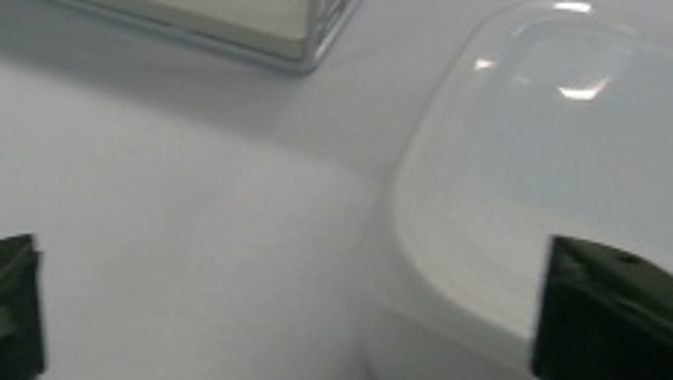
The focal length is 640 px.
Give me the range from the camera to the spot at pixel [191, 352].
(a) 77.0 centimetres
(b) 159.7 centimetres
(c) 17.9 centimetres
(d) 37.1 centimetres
c
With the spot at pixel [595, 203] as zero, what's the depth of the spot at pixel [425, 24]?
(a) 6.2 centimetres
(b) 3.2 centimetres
a
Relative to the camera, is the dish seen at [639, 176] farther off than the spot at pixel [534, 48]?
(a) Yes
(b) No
b
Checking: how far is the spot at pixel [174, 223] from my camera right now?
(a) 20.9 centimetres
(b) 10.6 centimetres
a
